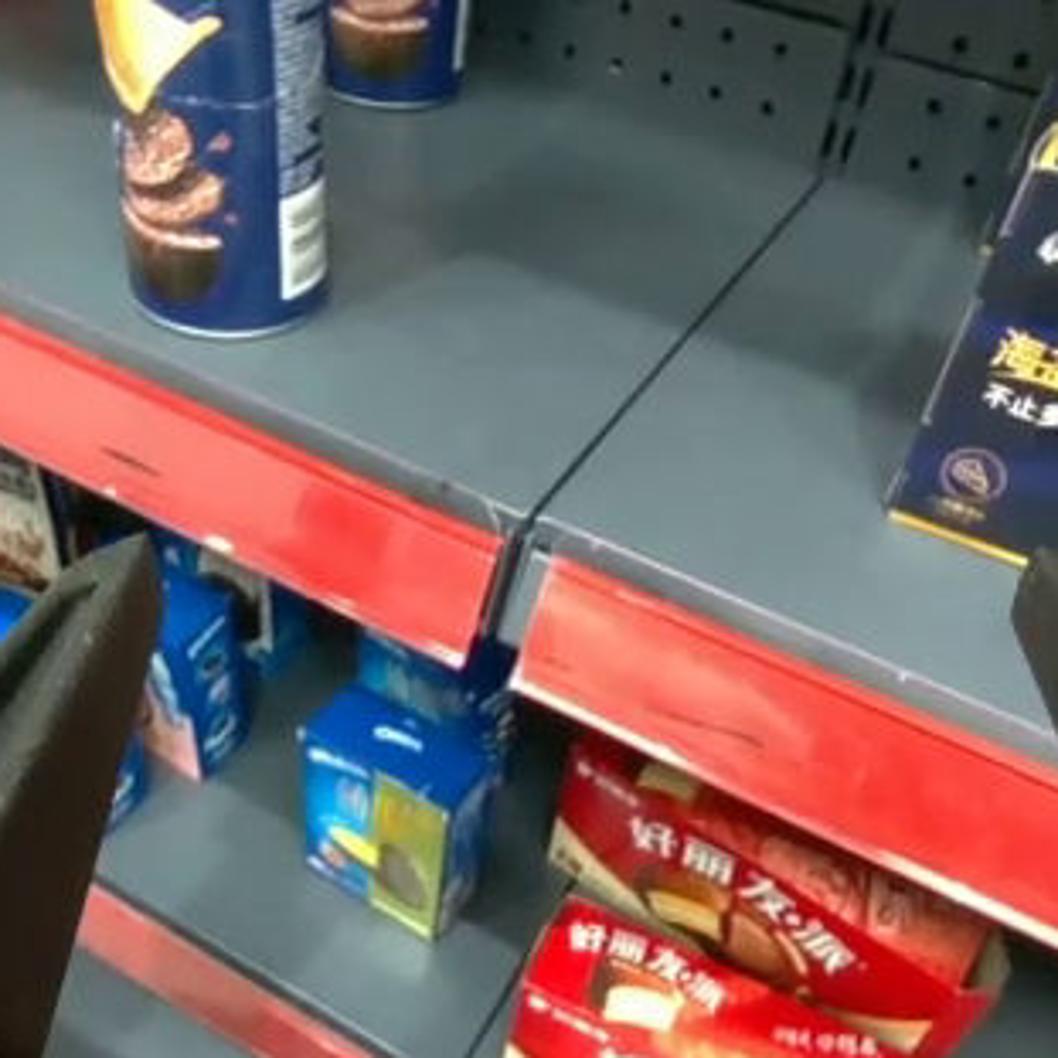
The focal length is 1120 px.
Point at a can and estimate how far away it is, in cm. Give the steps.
Position in the image: (209, 62)
Edges: (119, 169), (320, 166)
Size in the image = √((320 − 119)² + (169 − 166)²) = 201 px
True size ≈ 5.6 cm
Depth = focal length × true size ÷ size in the image = 1120 × 5.6 ÷ 201 = 31.2 cm
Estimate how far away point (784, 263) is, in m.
0.41
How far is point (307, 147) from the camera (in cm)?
31.7
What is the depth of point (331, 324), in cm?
35.6
